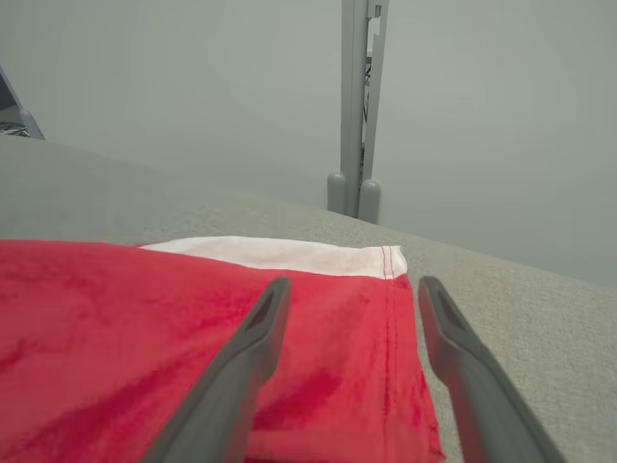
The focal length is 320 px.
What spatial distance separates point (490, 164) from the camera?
18.88 inches

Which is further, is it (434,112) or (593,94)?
(434,112)

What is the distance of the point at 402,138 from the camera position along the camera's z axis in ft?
1.75

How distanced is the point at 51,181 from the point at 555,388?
1.648ft

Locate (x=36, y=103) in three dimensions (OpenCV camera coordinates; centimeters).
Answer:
(-74.2, -35.0, 96.7)

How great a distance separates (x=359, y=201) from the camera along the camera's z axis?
65.6 cm

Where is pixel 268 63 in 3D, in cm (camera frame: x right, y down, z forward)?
(-6.6, -28.8, 58.0)

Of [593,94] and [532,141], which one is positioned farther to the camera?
[532,141]

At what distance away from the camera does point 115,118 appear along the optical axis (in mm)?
850

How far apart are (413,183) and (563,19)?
29.4 centimetres

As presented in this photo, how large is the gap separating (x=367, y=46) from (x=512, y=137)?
25.6 centimetres

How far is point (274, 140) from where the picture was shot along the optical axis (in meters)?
0.66

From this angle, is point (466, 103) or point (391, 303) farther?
point (466, 103)

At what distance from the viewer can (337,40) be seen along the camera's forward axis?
50.6 cm

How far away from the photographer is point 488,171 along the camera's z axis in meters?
0.49

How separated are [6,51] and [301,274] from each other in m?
1.12

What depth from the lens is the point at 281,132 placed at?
64.5cm

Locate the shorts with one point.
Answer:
[99,334]
